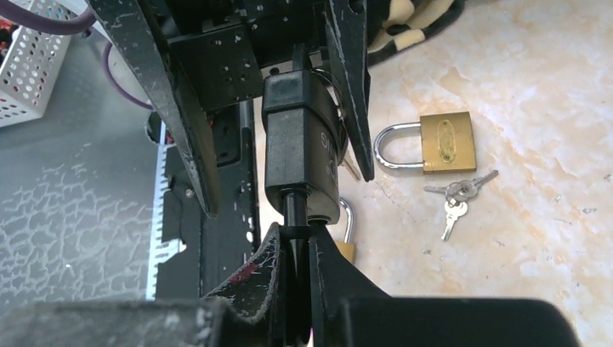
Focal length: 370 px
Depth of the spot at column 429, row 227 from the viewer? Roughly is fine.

It's 351 millimetres away.

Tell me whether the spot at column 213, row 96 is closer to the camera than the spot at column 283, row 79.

Nope

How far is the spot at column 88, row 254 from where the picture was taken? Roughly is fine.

Depth: 447 millimetres.

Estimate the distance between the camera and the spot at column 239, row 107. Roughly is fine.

Around 489 millimetres.

